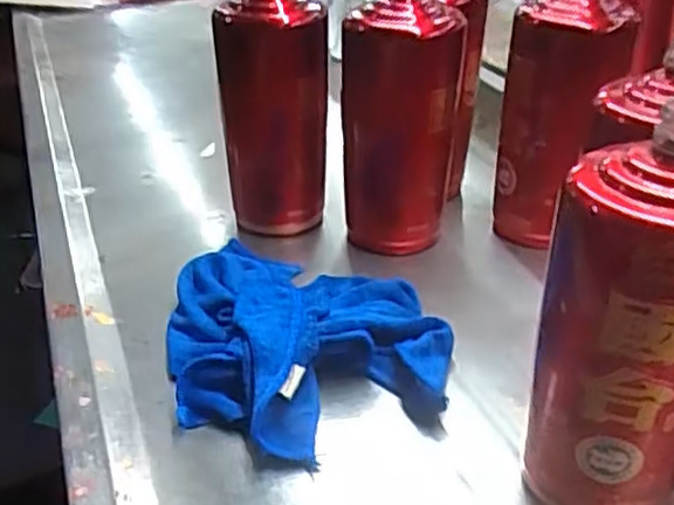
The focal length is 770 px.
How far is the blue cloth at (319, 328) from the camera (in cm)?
51.0
